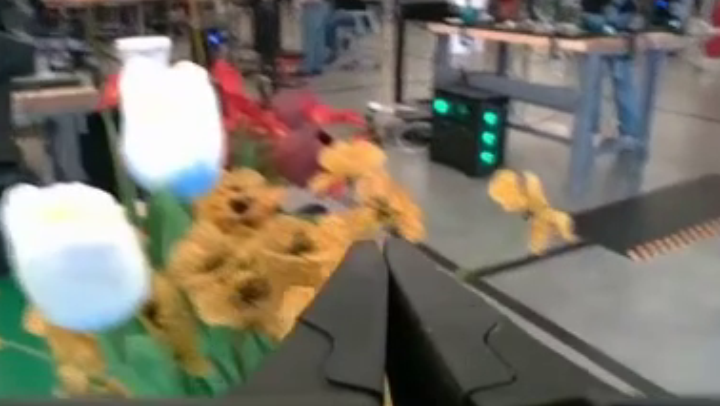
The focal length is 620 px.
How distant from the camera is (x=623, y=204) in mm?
3360

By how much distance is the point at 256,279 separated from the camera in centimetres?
20.7

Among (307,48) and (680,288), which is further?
(307,48)

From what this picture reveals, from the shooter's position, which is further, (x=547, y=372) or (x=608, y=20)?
(x=608, y=20)

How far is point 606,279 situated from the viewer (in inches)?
102.59

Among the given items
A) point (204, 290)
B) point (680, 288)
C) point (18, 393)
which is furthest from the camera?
point (680, 288)

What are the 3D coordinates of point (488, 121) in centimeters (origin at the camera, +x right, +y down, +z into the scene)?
(74.2, -48.2, 366.7)

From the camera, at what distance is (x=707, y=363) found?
82.00 inches

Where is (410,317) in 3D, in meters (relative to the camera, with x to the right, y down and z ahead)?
(0.006, 0.015, 0.082)

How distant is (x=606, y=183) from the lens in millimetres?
3617

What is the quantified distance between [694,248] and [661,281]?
1.372 feet

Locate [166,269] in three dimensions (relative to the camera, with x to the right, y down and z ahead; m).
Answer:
(-0.067, 0.023, 0.211)

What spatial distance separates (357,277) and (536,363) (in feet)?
0.099

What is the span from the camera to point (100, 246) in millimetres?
158

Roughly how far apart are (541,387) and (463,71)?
163.54 inches

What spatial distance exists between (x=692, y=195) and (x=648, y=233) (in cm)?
66.6

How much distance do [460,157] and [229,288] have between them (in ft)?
12.270

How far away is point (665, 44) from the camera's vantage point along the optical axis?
3.447 metres

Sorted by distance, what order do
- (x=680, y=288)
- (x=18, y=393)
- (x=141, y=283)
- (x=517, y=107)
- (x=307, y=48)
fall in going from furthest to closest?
(x=307, y=48), (x=517, y=107), (x=680, y=288), (x=18, y=393), (x=141, y=283)

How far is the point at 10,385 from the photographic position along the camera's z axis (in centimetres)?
58.2

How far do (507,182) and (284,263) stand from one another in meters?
0.101

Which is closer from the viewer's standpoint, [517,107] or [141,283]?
[141,283]

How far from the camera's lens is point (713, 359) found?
2.106 metres
